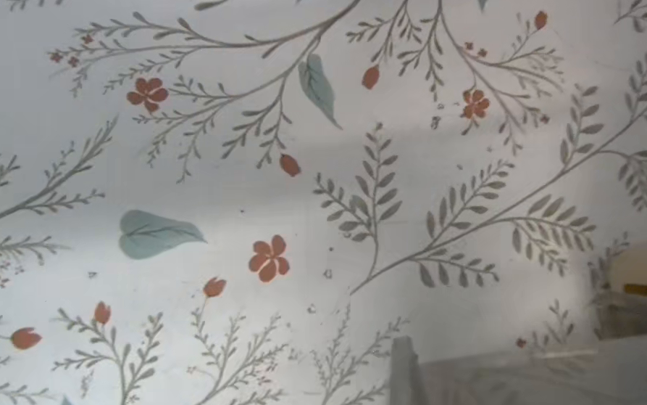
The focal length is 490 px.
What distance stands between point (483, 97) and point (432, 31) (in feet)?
0.12

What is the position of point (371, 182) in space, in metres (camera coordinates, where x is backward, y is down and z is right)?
(-0.207, -0.008, 0.022)

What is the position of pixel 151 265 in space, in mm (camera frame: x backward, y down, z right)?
(-208, 22, -65)

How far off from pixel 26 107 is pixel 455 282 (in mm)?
186

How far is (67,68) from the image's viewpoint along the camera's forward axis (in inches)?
8.55

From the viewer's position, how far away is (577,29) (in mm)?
208

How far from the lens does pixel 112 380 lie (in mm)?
205

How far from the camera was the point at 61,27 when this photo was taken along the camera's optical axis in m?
0.22

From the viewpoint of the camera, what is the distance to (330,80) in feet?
0.69

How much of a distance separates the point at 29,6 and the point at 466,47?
184mm

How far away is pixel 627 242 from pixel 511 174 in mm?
60

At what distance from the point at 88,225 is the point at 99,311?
0.03 m

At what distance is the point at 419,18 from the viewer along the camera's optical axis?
0.21m

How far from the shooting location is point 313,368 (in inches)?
7.92

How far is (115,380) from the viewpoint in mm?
205

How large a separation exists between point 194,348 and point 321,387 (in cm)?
5.1

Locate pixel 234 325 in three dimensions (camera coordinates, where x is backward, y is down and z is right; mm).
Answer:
(-205, 45, -33)

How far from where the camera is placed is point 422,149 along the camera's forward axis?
0.21 m
